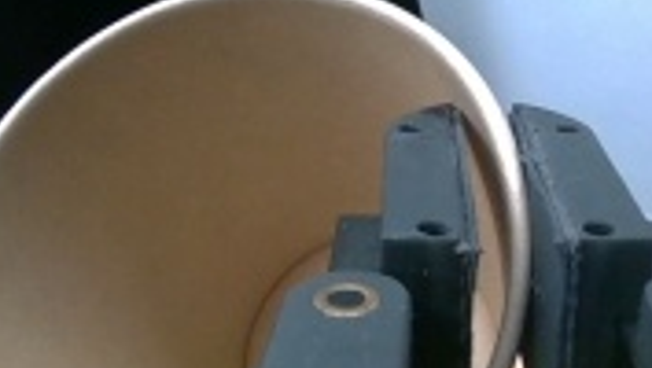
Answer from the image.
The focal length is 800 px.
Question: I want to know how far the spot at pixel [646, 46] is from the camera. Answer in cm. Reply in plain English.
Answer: Along the camera's viewing axis, the spot at pixel [646, 46] is 158.9 centimetres out.

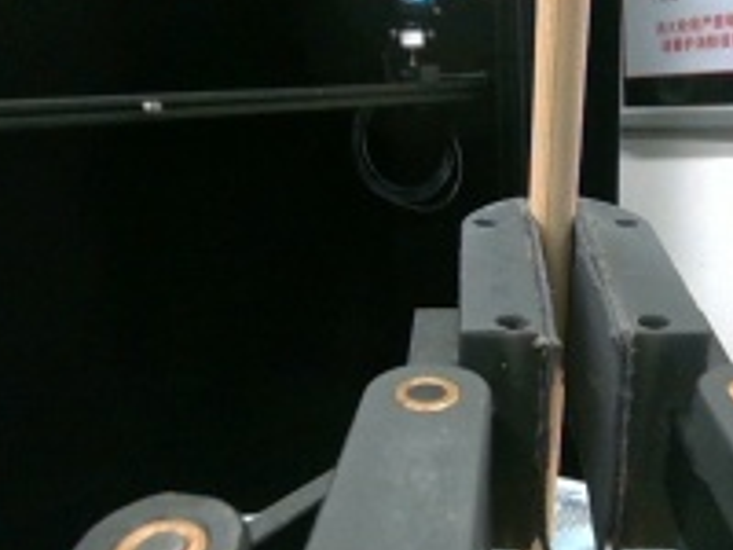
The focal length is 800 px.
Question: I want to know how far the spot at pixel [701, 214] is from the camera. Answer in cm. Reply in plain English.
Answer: Along the camera's viewing axis, the spot at pixel [701, 214] is 157.8 centimetres out.

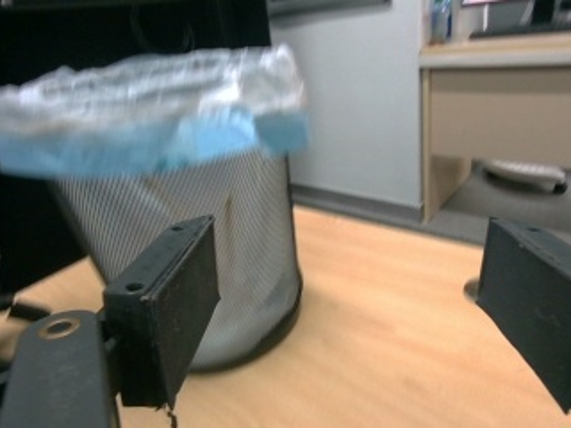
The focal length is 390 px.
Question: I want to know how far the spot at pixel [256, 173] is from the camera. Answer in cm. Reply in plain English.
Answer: Along the camera's viewing axis, the spot at pixel [256, 173] is 33.1 centimetres out.

